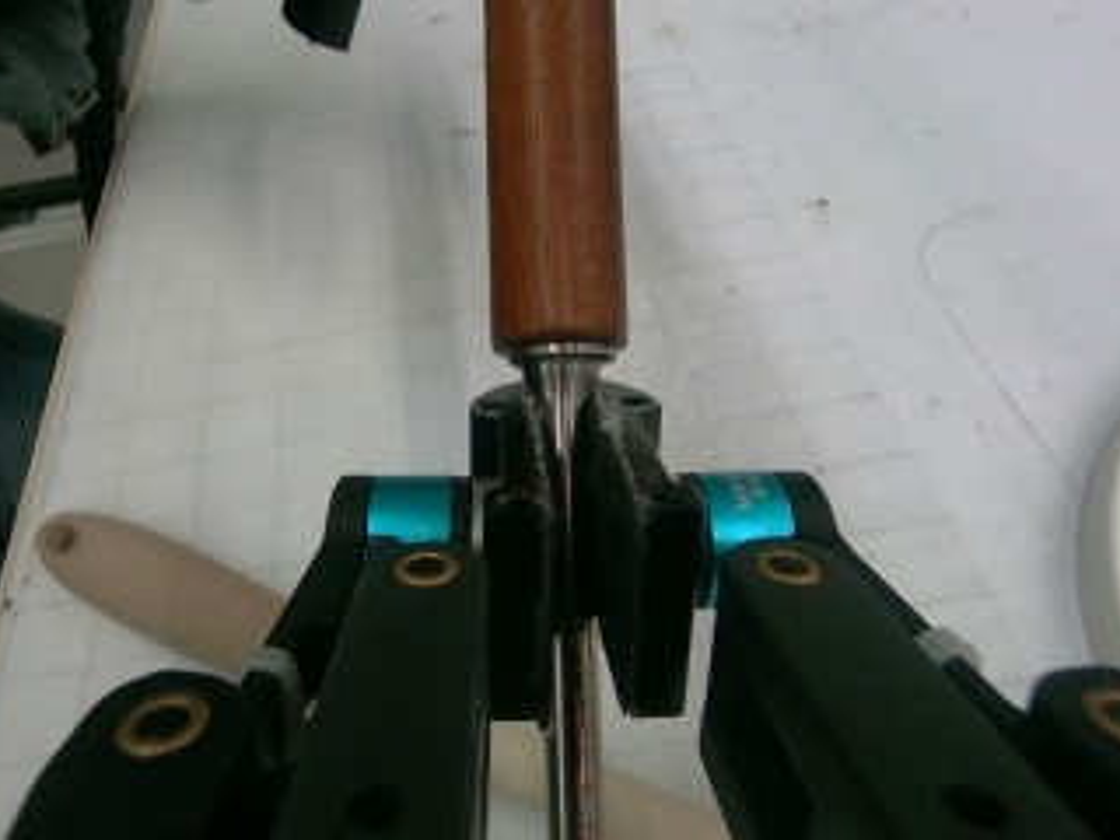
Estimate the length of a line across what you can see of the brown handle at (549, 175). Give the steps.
Actual span ≈ 1.6 cm
Opposite edges: (492, 176), (618, 174)
Span in the image = √((618 - 492)² + (176 - 174)²) = 126 px
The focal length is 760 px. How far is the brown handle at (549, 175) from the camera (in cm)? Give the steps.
Distance from the camera = focal length × actual span / span in the image = 760 × 1.6 / 126 = 9.7 cm
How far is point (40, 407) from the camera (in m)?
0.339
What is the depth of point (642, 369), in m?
0.222
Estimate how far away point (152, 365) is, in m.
0.248
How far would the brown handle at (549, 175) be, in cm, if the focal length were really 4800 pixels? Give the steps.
Distance from the camera = focal length × actual span / span in the image = 4800 × 1.6 / 126 = 61.0 cm
